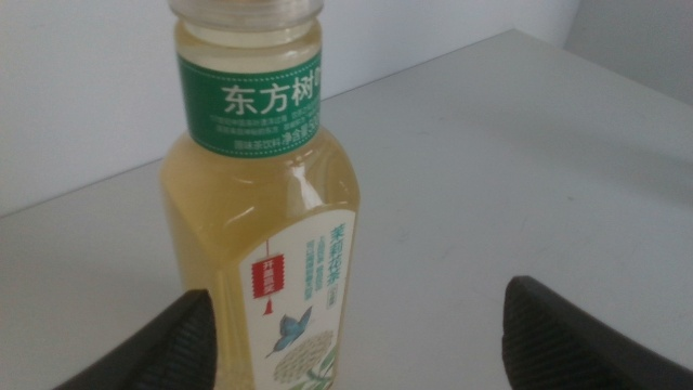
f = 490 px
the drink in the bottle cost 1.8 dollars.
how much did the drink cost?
it cost 1.8 dollars.
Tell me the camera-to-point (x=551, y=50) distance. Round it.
62 cm
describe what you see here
a clear bottle of pale yellow tea with a green band of chinese text stands on a plain grey surface, with two dark gripper fingers at the bottom of the view.
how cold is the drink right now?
can't tell from a photo
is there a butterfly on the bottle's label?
yes, there's a blue butterfly printed on the label.
